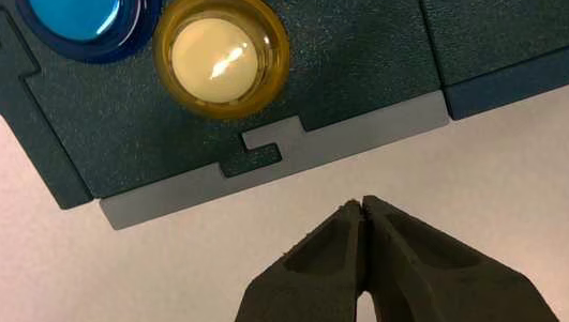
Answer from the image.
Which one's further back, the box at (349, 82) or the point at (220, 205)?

The point at (220, 205).

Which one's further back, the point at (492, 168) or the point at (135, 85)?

The point at (492, 168).

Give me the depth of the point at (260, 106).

About 0.121 m.

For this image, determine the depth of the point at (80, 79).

About 0.123 m.

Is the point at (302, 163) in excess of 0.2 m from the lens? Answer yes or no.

No.

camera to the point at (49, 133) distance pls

About 0.130 m.

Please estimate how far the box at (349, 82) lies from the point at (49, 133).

About 0.081 m.

